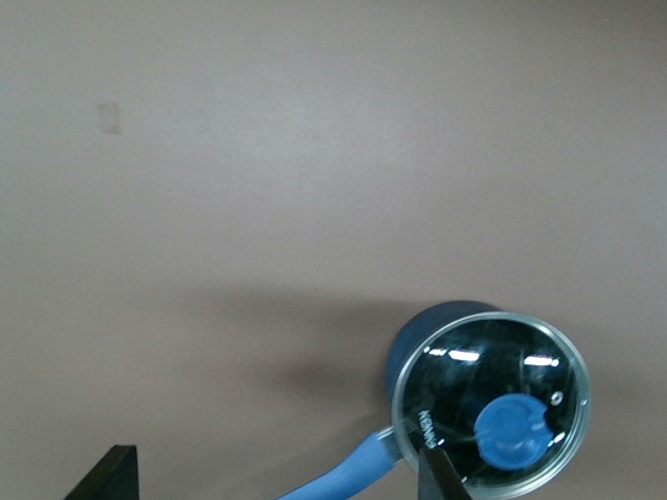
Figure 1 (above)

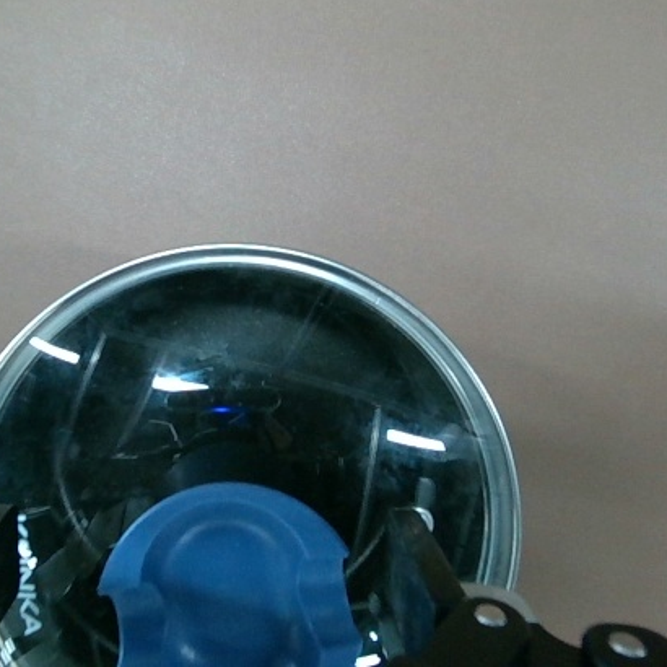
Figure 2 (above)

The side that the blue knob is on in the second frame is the left.
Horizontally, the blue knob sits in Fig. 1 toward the right.
